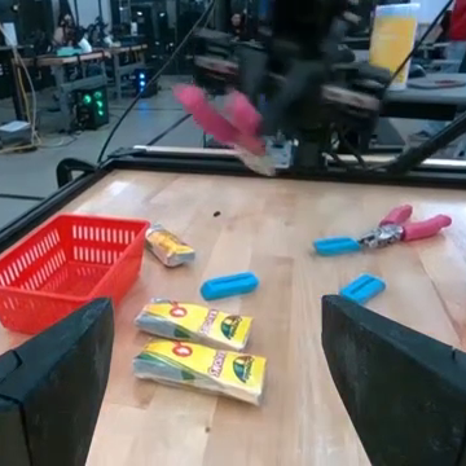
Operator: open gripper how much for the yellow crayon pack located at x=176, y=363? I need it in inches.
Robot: Close to 1.2 inches.
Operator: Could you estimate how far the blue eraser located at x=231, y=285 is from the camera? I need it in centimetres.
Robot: I'd say 41.5 centimetres.
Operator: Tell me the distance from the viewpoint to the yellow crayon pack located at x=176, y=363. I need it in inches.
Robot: Estimated at 11.9 inches.
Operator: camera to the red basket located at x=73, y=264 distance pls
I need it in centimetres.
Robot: I'd say 46.9 centimetres.
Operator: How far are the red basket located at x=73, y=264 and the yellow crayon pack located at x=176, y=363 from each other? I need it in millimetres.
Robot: 211 millimetres or so.
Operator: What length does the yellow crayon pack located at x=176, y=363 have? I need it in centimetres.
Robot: I'd put the yellow crayon pack located at x=176, y=363 at 9.1 centimetres.
